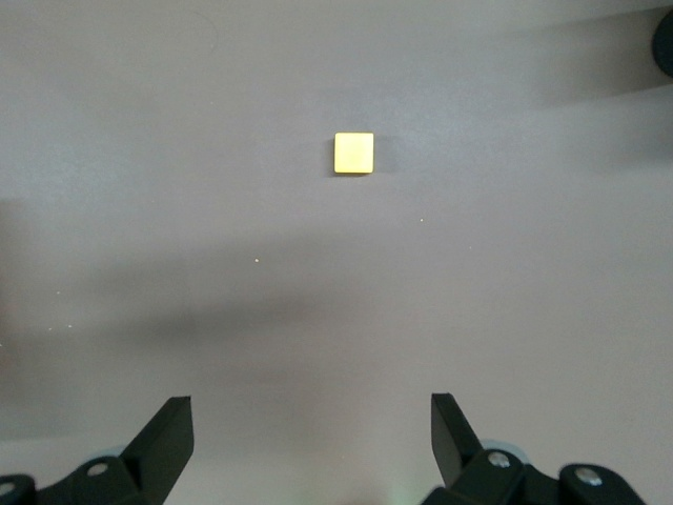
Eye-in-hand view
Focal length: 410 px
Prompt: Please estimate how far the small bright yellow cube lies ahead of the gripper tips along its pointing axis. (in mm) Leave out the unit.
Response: 381

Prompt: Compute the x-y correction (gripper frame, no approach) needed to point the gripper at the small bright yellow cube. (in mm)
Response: right: 33 / up: 154

